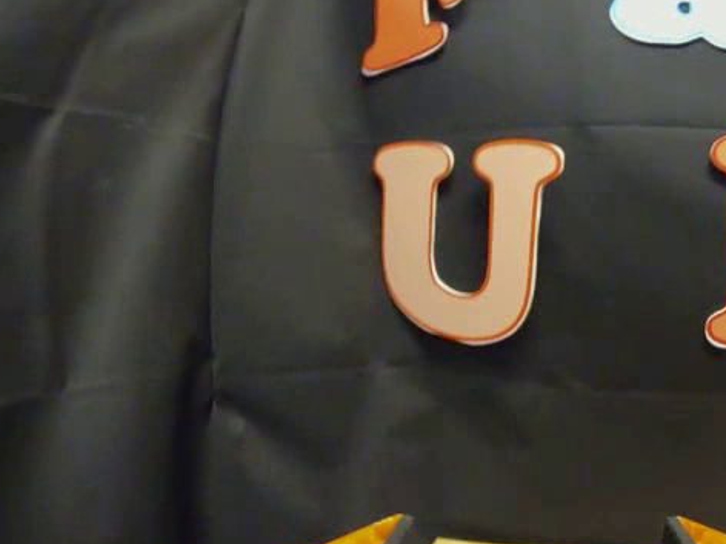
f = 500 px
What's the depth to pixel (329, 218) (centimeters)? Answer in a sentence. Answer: Looking through the camera, pixel (329, 218) is about 82.8 centimeters away.
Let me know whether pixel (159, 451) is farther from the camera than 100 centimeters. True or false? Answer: False
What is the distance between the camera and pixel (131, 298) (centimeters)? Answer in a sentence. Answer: The distance from the camera to pixel (131, 298) is 75.6 centimeters.
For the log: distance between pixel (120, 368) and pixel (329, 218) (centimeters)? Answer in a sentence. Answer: From pixel (120, 368) to pixel (329, 218) it is 44.5 centimeters.
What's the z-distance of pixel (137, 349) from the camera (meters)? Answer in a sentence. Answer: The camera sees pixel (137, 349) at a depth of 0.752 meters.
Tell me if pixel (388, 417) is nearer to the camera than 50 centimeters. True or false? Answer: False
